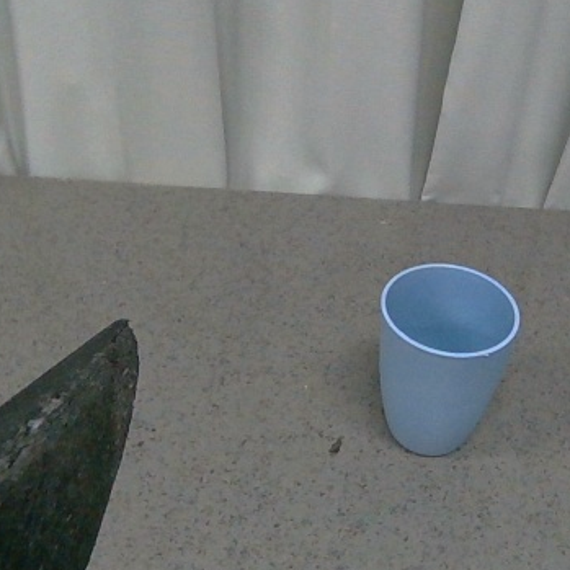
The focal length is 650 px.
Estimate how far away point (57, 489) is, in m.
0.08
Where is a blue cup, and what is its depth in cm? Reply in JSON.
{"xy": [446, 356], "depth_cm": 34.3}
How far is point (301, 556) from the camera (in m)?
0.36
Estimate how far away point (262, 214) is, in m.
0.64
